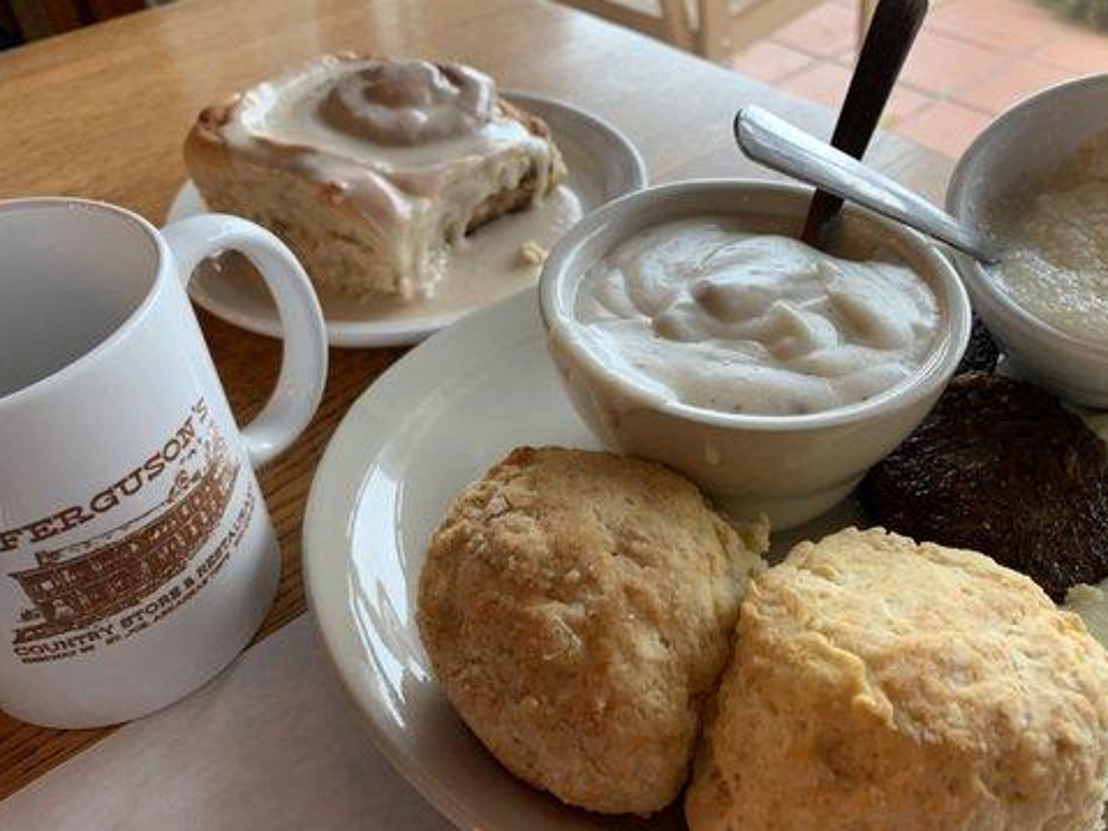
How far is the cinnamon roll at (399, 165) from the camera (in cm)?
34.5
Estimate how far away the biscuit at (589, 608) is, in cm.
18.6
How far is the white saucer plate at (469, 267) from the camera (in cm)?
33.2
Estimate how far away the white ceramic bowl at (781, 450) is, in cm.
22.9
